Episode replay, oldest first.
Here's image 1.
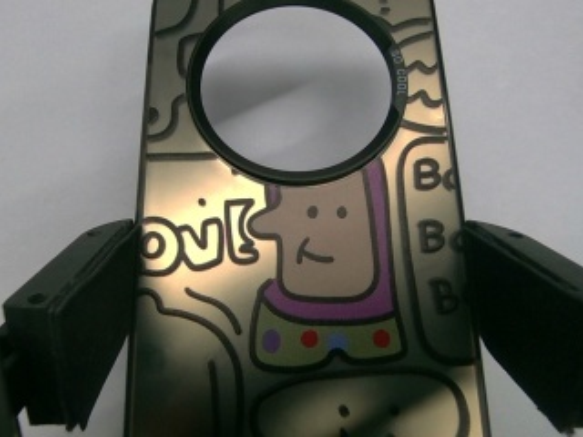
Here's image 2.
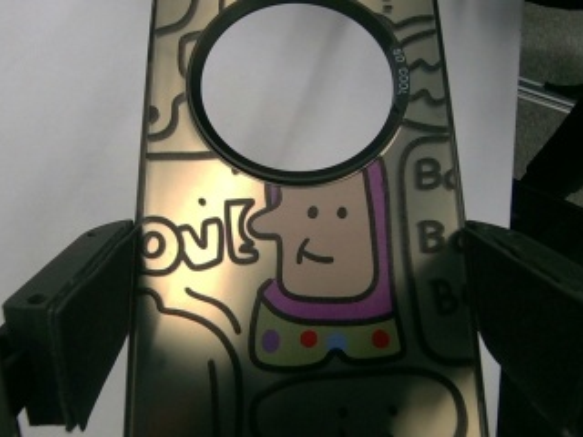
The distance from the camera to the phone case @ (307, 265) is 0.08 meters.
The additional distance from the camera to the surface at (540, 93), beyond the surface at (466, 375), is 1.08 meters.
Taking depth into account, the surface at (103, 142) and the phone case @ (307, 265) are 0.16 meters apart.
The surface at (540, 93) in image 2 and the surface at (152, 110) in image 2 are 1.33 meters apart.
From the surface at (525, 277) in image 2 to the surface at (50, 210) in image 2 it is 0.19 meters.
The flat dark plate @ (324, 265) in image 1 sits 0.08 meters from the camera.
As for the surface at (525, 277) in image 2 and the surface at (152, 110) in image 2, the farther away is the surface at (152, 110) in image 2.
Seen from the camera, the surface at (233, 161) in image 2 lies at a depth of 0.09 meters.
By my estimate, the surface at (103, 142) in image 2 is 0.20 meters from the camera.
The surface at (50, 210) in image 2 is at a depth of 0.18 meters.
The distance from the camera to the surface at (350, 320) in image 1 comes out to 0.08 meters.
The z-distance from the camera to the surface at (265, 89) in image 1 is 0.14 meters.
